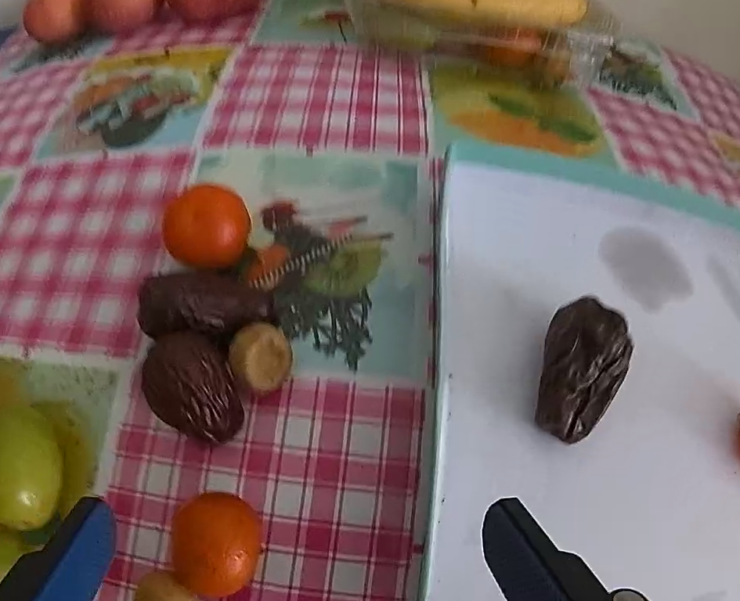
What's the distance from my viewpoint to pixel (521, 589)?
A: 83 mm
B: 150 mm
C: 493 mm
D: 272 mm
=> A
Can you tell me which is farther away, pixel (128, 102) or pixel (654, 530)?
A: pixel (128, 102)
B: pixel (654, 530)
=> A
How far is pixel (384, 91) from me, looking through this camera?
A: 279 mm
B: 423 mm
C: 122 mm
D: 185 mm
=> A
